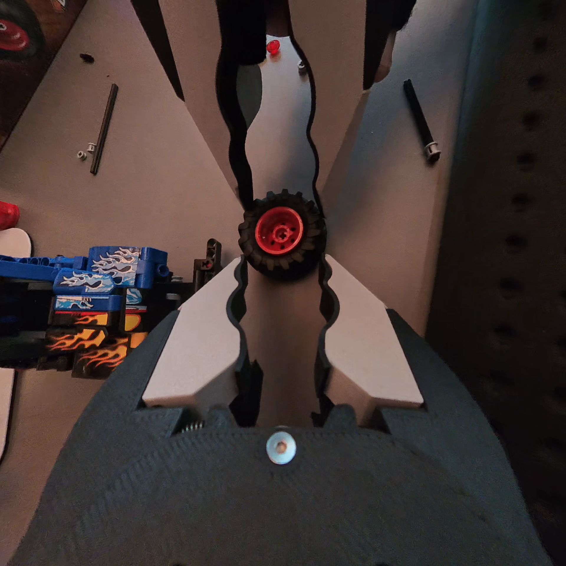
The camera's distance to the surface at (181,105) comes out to 21.3 cm.
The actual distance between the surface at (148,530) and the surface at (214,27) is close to 14.5 cm.
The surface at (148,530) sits 3.9 cm from the camera.
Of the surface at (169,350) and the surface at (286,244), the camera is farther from the surface at (286,244).
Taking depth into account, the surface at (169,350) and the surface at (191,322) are 1.3 cm apart.
